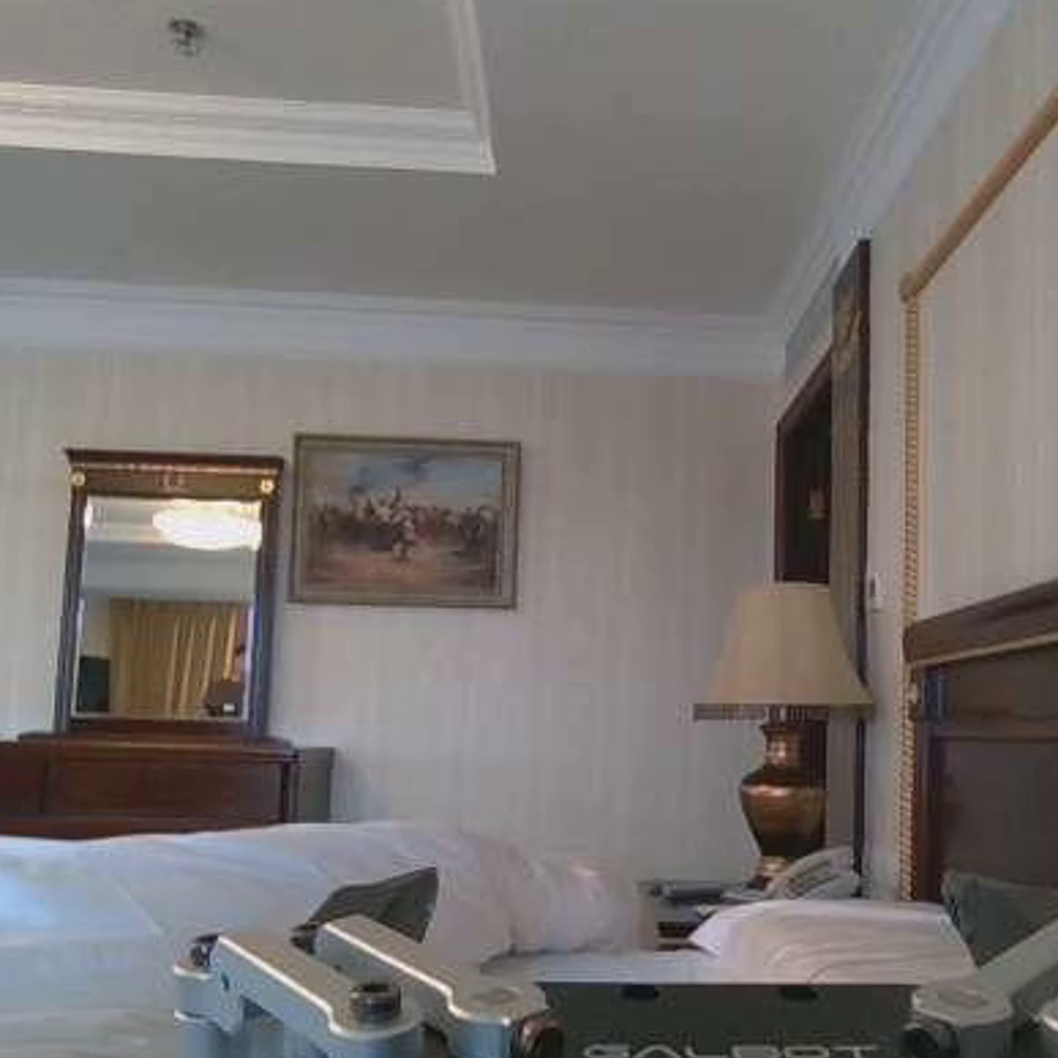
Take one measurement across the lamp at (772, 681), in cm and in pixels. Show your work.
True size: about 52.4 cm
Endpoints: (741, 598), (823, 815)
Size in the image = sqrt((823 - 741)^2 + (815 - 598)^2) = 232 px
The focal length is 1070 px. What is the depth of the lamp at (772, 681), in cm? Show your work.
Depth = focal length * true size / size in the image = 1070 * 52.4 / 232 = 241.7 cm
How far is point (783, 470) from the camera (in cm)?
356.1
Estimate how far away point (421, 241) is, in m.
3.19
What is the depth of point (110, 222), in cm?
312.3
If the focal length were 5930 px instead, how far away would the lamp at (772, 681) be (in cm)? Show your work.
Depth = focal length * true size / size in the image = 5930 * 52.4 / 232 = 1339.4 cm
